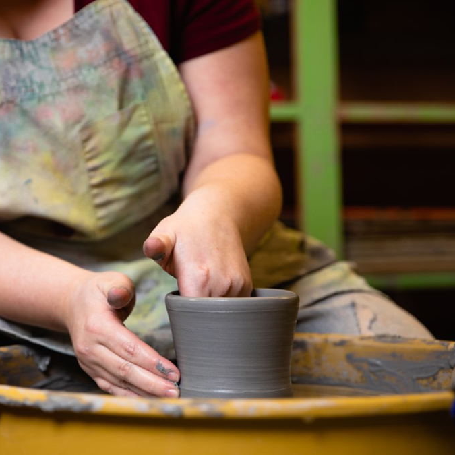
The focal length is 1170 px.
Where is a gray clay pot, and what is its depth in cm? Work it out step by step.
Position in the image: (234, 344)
Edge pixels: (174, 344), (290, 341)
Apparent size = √((290 − 174)² + (344 − 341)²) = 116 px
Physical size ≈ 11.9 cm
Distance from the camera = focal length × physical size / apparent size = 1170 × 11.9 / 116 = 120.0 cm
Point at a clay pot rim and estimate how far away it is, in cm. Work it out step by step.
Position in the image: (234, 302)
Edge pixels: (166, 304), (298, 300)
Apparent size = √((298 − 166)² + (304 − 300)²) = 132 px
Physical size ≈ 13.3 cm
Distance from the camera = focal length × physical size / apparent size = 1170 × 13.3 / 132 = 117.9 cm
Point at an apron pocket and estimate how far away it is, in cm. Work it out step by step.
Position in the image: (122, 168)
Edge pixels: (122, 229), (123, 109)
Apparent size = √((123 − 122)² + (229 − 109)²) = 120 px
Physical size ≈ 15.6 cm
Distance from the camera = focal length × physical size / apparent size = 1170 × 15.6 / 120 = 152.1 cm
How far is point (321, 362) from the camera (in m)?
1.438
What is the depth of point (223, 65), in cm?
157.1
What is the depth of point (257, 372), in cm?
119.5
